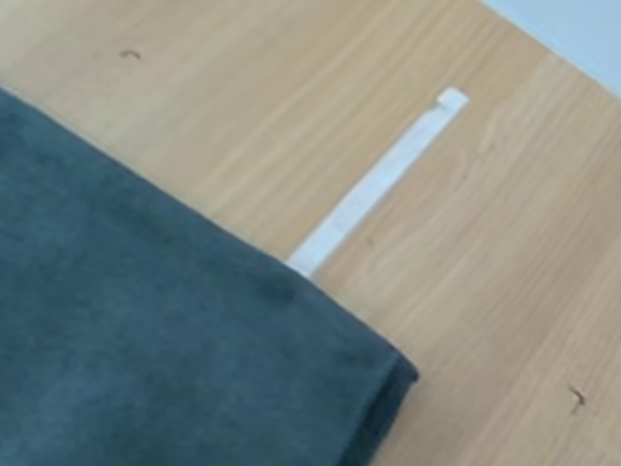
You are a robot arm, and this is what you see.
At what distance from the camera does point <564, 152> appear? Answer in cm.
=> Roughly 34.9 cm
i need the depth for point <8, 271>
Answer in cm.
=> Roughly 29.4 cm
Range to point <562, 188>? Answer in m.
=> Roughly 0.340 m
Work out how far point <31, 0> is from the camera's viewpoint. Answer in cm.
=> Roughly 36.9 cm
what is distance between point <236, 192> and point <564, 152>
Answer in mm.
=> Roughly 155 mm
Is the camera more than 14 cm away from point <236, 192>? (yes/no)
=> Yes
